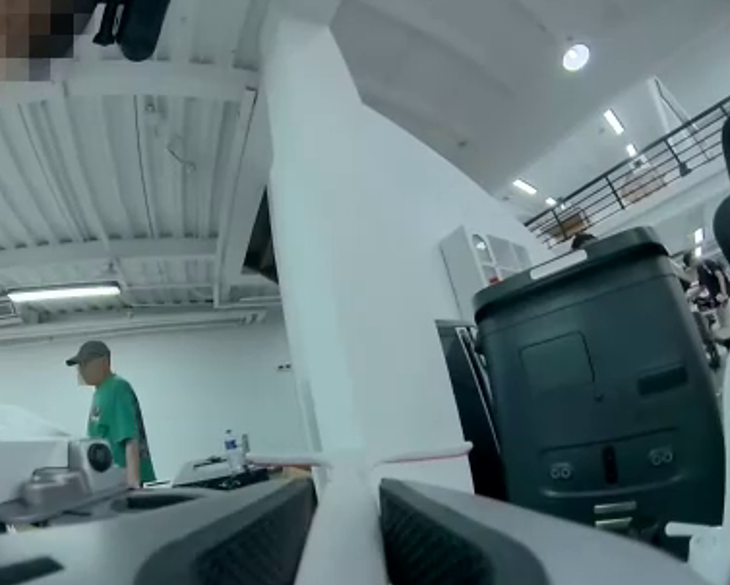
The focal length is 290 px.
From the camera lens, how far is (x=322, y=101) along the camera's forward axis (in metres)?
0.822

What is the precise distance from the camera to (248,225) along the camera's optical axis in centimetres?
233.1

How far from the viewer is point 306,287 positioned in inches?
26.21

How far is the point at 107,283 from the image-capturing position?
2.283 m

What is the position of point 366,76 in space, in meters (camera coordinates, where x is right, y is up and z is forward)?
(0.046, 3.180, 3.921)

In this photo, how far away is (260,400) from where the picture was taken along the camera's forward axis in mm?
3462

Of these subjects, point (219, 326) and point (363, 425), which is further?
point (219, 326)

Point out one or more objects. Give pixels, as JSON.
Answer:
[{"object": "blade", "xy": [434, 454]}]

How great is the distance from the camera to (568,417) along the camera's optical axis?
544 millimetres

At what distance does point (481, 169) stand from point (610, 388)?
245.91 inches

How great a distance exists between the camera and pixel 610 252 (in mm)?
513

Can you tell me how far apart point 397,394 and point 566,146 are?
20.770 feet

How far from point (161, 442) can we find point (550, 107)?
7798 mm

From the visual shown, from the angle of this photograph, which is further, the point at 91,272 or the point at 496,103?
the point at 496,103

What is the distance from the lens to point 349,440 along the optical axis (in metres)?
0.488

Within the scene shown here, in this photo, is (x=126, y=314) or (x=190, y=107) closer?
(x=190, y=107)

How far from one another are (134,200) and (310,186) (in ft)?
7.191

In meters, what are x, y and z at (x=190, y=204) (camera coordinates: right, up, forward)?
(-1.439, 0.777, 2.233)
